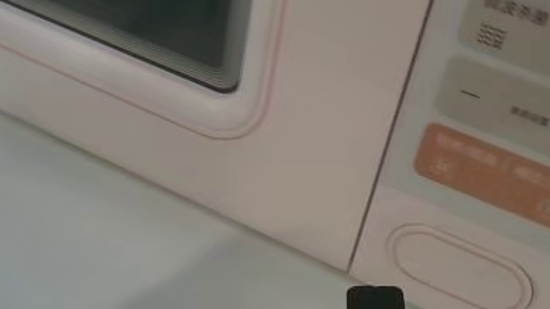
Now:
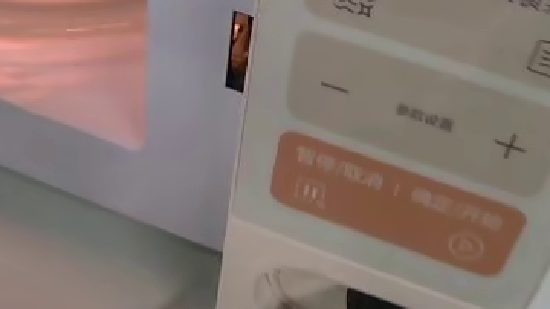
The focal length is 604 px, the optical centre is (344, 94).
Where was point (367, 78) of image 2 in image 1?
[493, 88]
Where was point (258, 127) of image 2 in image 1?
[412, 119]
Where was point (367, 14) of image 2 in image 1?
[498, 47]
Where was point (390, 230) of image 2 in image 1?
[496, 196]
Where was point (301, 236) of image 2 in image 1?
[430, 199]
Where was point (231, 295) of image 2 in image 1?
[370, 244]
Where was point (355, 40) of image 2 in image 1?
[488, 63]
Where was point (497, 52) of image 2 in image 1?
out of view
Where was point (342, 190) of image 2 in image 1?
[466, 166]
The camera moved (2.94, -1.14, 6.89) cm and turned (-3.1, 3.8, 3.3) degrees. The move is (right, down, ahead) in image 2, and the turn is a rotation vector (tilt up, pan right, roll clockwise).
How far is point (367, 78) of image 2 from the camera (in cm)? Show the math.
In image 1: (493, 88)
Lens distortion: small
With the camera's turn undone = (493, 88) rotated by (3.1, -3.8, -3.3) degrees = (450, 48)
Shift in x = 450 - 367 = 83 px
Pixels from centre = 450 - 344 = 106 px
Depth = (focal length * move right - pixels from centre * move ahead) / shift = (604 * 2.94 - 106 * 6.89) / 83 = (1775.76 - 730.34) / 83 = 1045.42 / 83 = 12.6 cm
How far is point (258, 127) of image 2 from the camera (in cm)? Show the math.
In image 1: (412, 119)
Lens distortion: small
With the camera's turn undone = (412, 119) rotated by (3.1, -3.8, -3.3) degrees = (372, 83)
Shift in x = 372 - 258 = 114 px
Pixels from centre = 372 - 344 = 28 px
Depth = (focal length * move right - pixels from centre * move ahead) / shift = (604 * 2.94 - 28 * 6.89) / 114 = (1775.76 - 192.92) / 114 = 1582.84 / 114 = 13.9 cm
